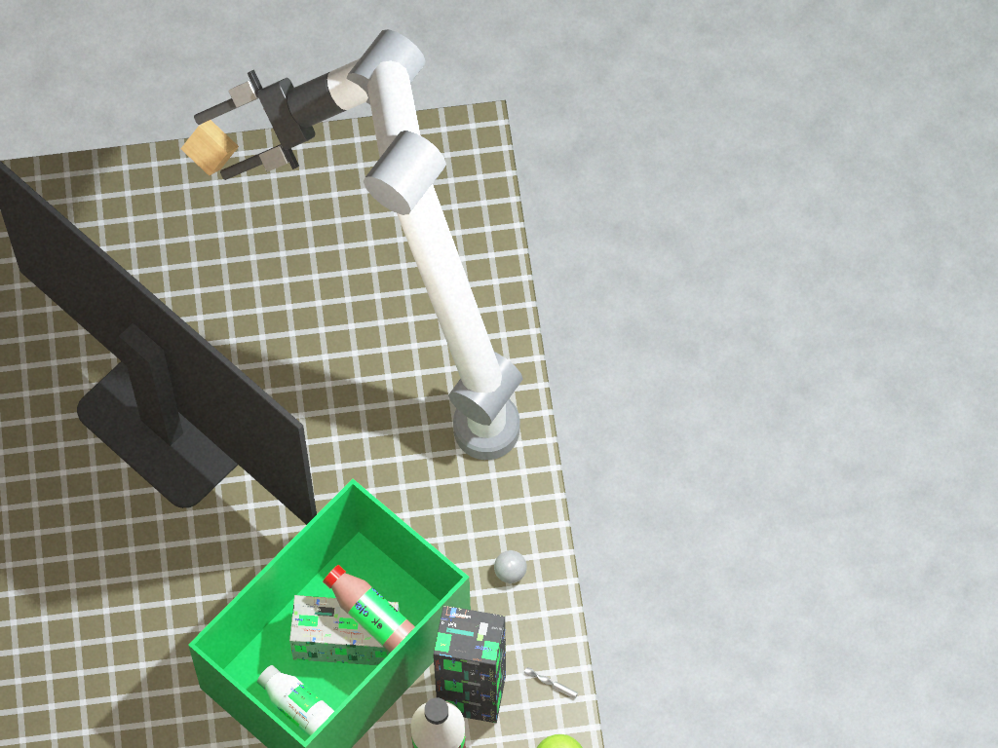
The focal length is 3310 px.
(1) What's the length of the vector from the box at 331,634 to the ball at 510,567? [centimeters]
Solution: 25
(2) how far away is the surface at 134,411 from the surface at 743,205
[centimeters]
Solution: 152
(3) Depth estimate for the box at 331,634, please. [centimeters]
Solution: 422
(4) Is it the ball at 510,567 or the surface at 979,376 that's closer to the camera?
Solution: ball at 510,567
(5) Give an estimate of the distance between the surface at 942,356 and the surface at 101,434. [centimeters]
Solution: 166
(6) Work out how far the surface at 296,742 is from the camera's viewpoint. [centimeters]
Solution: 408
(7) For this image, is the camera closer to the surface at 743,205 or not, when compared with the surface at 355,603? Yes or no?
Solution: No.
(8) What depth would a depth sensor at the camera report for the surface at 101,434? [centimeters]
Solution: 441
